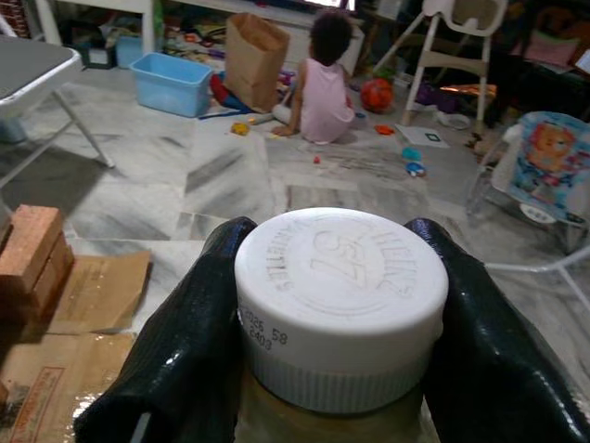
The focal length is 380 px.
Seen from the camera, the white-capped jar located at (340, 299) lies at a depth of six centimetres.
Seen from the camera, the surface at (201, 198) lies at a depth of one hundred twenty-seven centimetres.
Seen from the camera, the surface at (443, 287) lies at a depth of six centimetres.
Seen from the camera, the surface at (115, 232) lies at a depth of one hundred nine centimetres.
Seen from the camera, the surface at (257, 345) lies at a depth of six centimetres.
Seen from the camera, the surface at (11, 271) lies at a depth of seventy-five centimetres.
The camera sees the surface at (534, 188) at a depth of one hundred fifty-five centimetres.
